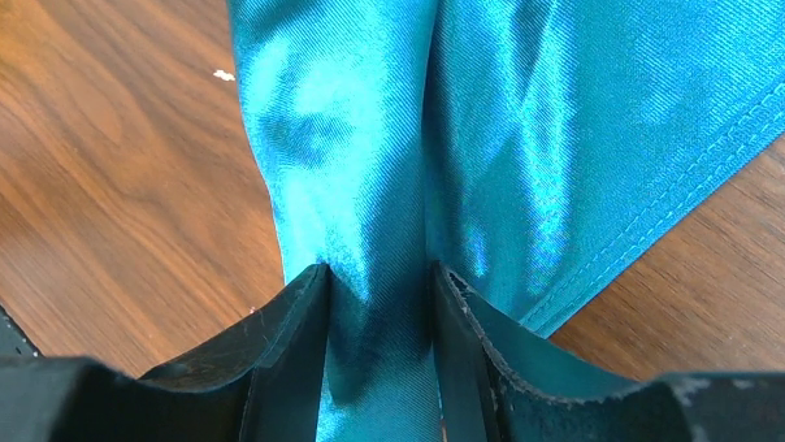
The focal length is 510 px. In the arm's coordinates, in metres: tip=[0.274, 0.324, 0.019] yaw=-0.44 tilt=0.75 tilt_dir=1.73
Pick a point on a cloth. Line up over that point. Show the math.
Cloth: pixel (497, 85)
Going straight down, the gripper lands at: (380, 275)
Gap right in the image: about 0.030 m
Gap up in the image: about 0.055 m
Image right, in the arm's axes = (cos(yaw), sin(yaw)) = (cos(-0.44), sin(-0.44)) = (0.905, -0.426)
Image up, in the arm's axes = (-sin(yaw), cos(yaw)) = (0.426, 0.905)
Move = gap right * image right + gap up * image up = 0.030 * (0.905, -0.426) + 0.055 * (0.426, 0.905) = (0.051, 0.037) m
Goal = tip + move = (0.274, 0.324) + (0.051, 0.037) = (0.325, 0.361) m
Length of the move = sqrt(0.051^2 + 0.037^2) = 0.063 m
Lined up already (within 0.02 m)? 0.063 >= 0.02, so no
